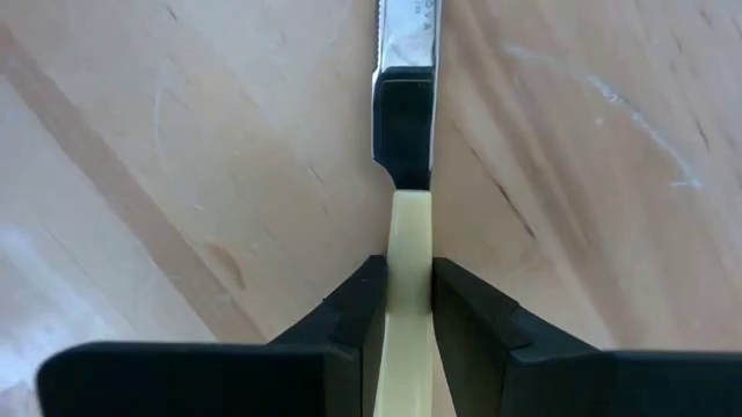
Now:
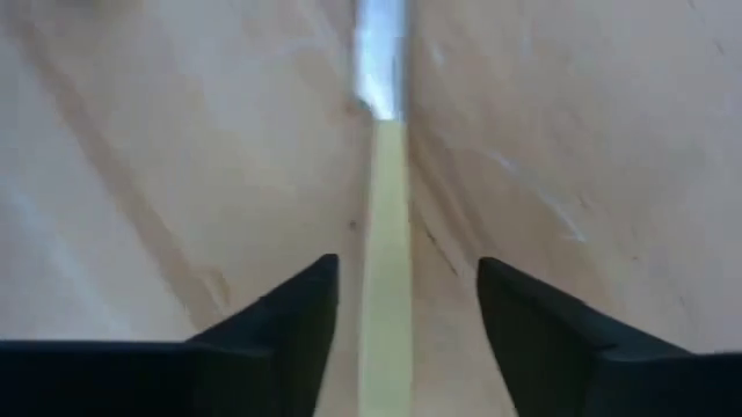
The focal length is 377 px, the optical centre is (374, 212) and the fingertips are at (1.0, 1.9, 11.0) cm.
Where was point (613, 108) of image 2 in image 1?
out of view
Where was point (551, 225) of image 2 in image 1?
[656, 169]
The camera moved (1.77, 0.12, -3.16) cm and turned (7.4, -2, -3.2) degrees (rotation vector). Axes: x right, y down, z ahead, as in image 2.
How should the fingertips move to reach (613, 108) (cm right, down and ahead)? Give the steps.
Same point in image 1: out of view, so can't triangulate
Depth by eye ≈ 11.7 cm
Right of the camera = (x - centre x) * depth / focal length = (613 - 374) * 11.7 / 377 = 7.4 cm
Down from the camera = (y - centre y) * depth / focal length = (108 - 212) * 11.7 / 377 = -3.2 cm
From the fingertips = (right, down, depth) - fingertips = (7.4, -3.2, 11.7) - (1.0, 1.9, 11.0) = (6.4, -5.1, 0.7) cm
Would closing now pinch that exact spot? no
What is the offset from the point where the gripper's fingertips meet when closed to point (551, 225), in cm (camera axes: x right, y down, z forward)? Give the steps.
Same point in image 1: (656, 169)
Lens distortion: small
With the camera's turn undone = (656, 169) rotated by (-7.4, 2, 3.2) degrees = (677, 234)
Shift in x = 677 - 551 = 126 px
Pixels from centre = 677 - 374 = 303 px
Depth = (focal length * move right - pixels from centre * move ahead) / shift = (377 * 1.77 - 303 * (-3.16)) / 126 = (667.29 - (-957.48)) / 126 = 1624.77 / 126 = 12.9 cm
Right of the camera = (x - centre x) * depth / focal length = (551 - 374) * 12.9 / 377 = 6.1 cm
Down from the camera = (y - centre y) * depth / focal length = (225 - 212) * 12.9 / 377 = 0.4 cm
From the fingertips = (right, down, depth) - fingertips = (6.1, 0.4, 12.9) - (1.0, 1.9, 11.0) = (5.1, -1.5, 1.9) cm
Would closing now pinch that exact spot? no
